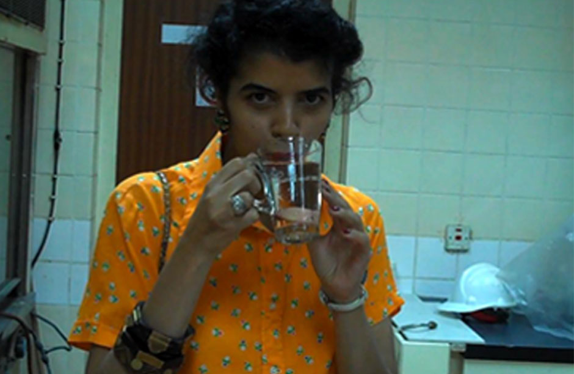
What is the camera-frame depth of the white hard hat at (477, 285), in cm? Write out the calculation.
Edge pixels: (438, 307), (514, 298)
True size across the view ≈ 24.7 cm
Size in pixels = √((514 − 438)² + (307 − 298)²) = 77 px
Focal length ≈ 640 px
Depth = focal length × true size ÷ size in pixels = 640 × 24.7 ÷ 77 = 205.3 cm
